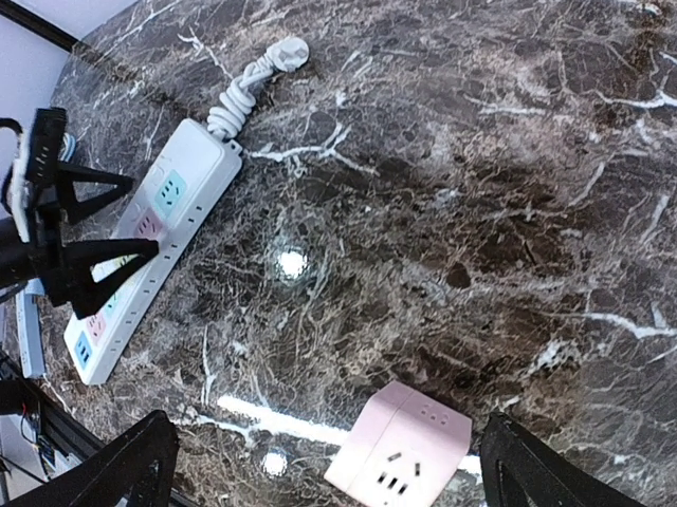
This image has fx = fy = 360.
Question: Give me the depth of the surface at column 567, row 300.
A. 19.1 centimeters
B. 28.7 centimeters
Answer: A.

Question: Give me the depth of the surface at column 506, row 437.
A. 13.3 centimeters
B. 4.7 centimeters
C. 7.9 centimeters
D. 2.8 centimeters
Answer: C.

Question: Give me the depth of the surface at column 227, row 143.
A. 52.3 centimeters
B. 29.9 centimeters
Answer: B.

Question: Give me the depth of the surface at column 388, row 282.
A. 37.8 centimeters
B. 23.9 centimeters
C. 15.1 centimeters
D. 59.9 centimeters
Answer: B.

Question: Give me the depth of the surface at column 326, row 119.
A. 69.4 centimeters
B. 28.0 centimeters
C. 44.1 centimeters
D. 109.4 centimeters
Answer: B.

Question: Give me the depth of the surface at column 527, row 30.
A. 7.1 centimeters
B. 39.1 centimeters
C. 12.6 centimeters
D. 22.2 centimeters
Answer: D.

